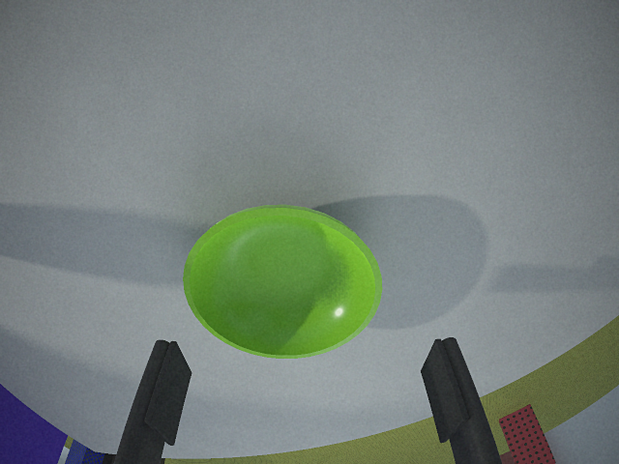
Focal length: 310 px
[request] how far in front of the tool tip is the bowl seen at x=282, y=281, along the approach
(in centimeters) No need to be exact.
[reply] 6 cm
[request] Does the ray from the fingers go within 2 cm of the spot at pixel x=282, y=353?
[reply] No
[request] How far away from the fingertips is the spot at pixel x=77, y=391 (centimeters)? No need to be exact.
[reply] 32 cm
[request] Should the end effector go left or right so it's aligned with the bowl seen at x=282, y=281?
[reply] Left
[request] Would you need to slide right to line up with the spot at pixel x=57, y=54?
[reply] No
